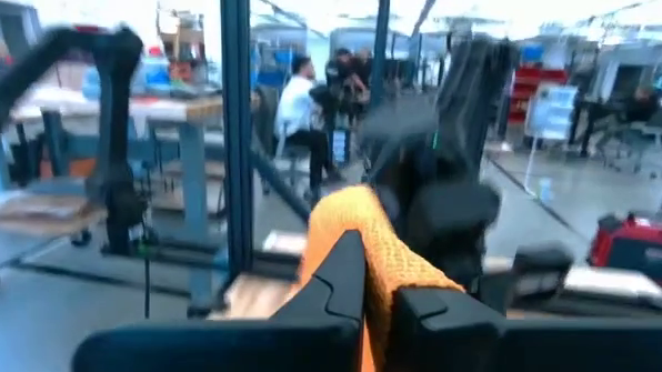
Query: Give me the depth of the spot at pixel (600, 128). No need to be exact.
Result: approx. 4470 mm
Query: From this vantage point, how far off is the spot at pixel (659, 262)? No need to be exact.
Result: approx. 2037 mm
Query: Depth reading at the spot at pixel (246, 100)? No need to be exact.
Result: approx. 554 mm
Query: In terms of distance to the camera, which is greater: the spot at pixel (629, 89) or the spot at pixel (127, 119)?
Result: the spot at pixel (629, 89)
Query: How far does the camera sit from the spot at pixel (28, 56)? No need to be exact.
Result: approx. 579 mm
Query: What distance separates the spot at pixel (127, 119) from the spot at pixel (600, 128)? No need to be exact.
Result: approx. 5364 mm
